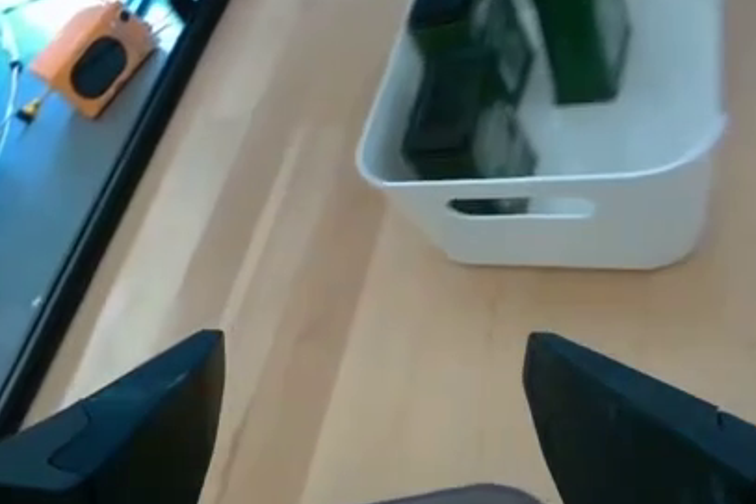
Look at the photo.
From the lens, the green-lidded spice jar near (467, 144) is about 239 mm away.
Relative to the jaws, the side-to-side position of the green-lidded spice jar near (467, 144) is 50 mm to the right.
